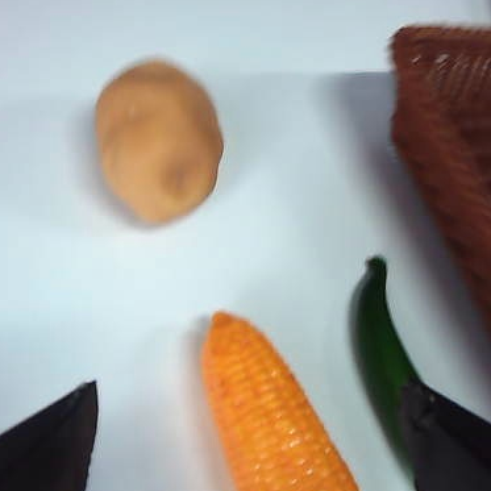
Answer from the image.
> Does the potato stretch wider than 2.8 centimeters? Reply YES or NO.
YES.
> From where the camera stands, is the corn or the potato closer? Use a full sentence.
Of the two, the corn and the potato, the one nearest the camera is the corn.
